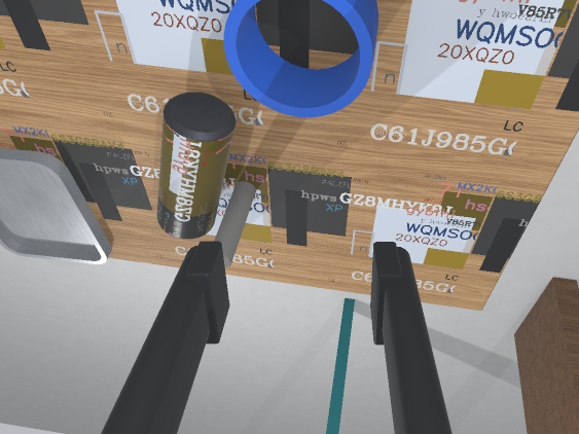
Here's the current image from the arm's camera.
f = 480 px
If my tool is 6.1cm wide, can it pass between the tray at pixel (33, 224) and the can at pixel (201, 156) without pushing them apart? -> Yep
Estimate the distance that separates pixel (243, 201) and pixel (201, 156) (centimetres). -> 8.0cm
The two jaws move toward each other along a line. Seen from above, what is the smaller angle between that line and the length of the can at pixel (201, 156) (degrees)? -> 72°
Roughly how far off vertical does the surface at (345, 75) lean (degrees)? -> 0°
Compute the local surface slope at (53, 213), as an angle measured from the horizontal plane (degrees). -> 0°
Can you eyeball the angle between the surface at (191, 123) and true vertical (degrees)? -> 1°
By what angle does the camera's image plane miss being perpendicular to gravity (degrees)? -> 50°
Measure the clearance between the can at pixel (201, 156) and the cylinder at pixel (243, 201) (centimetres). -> 0.8cm
